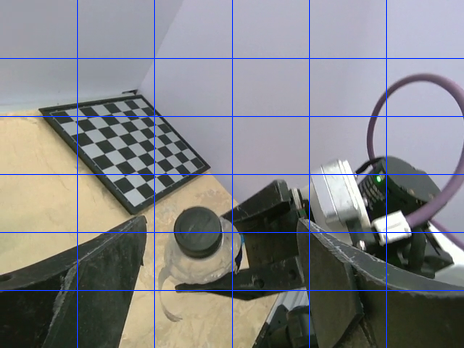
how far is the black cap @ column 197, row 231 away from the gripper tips 0.031 metres
